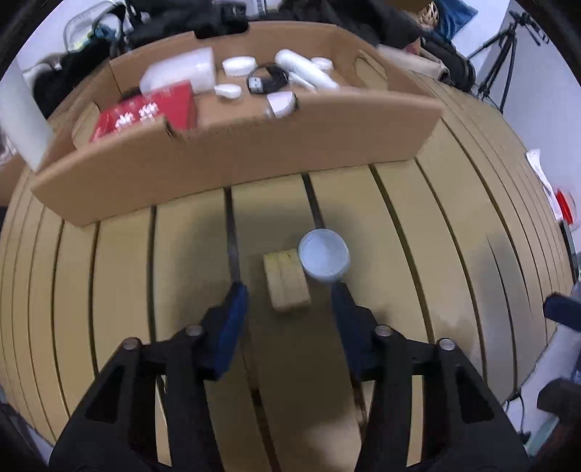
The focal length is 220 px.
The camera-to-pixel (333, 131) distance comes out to 128 mm.
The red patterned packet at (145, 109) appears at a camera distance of 144 mm.
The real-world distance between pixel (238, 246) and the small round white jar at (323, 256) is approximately 53 mm.
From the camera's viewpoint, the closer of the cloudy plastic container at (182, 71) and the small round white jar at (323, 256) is the small round white jar.
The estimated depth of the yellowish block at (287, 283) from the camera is 119 mm.
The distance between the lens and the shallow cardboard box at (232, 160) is 129 mm.
